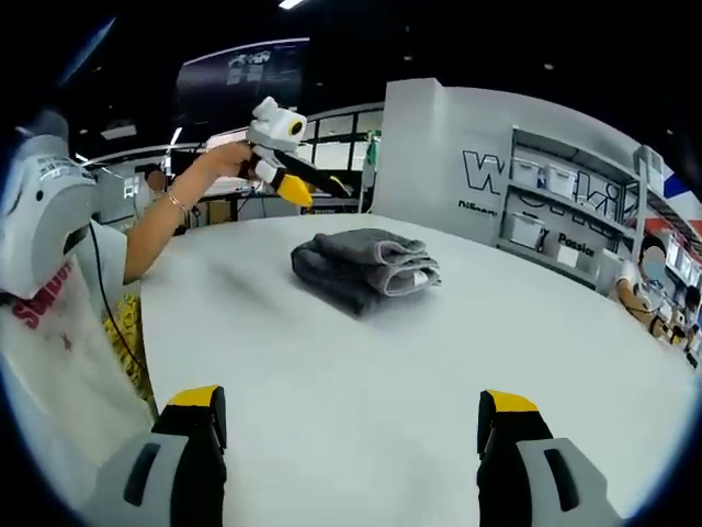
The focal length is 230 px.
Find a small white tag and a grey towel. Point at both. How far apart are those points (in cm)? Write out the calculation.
Small white tag: at (420, 277), depth ~ 31.7 cm
Grey towel: at (364, 246), depth ~ 29.4 cm
Difference across the image ~ 9.0 cm
Depth difference = 31.7 - 29.4 = 2.3 cm
Distance = sqrt(difference across the image**2 + depth difference**2) = sqrt(9.0**2 + 2.3**2) = 9.3 cm
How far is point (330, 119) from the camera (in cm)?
368.9
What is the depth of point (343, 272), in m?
0.310
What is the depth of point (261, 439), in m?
0.119
